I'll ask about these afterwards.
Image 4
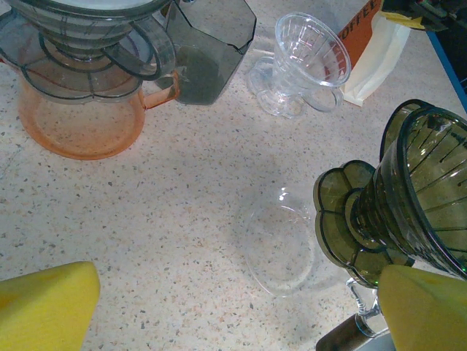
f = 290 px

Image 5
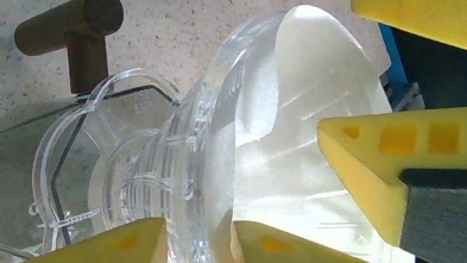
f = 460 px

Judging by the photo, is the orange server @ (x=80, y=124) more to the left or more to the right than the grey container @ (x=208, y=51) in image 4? left
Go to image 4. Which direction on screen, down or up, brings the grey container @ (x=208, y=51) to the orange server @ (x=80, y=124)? down
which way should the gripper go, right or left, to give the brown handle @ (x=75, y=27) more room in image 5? right
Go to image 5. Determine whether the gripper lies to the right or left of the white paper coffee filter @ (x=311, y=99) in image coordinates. left
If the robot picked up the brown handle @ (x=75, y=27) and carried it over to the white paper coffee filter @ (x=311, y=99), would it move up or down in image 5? down
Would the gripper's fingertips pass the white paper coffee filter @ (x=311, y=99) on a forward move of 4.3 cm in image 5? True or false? false
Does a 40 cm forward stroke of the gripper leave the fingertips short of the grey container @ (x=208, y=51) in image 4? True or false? false
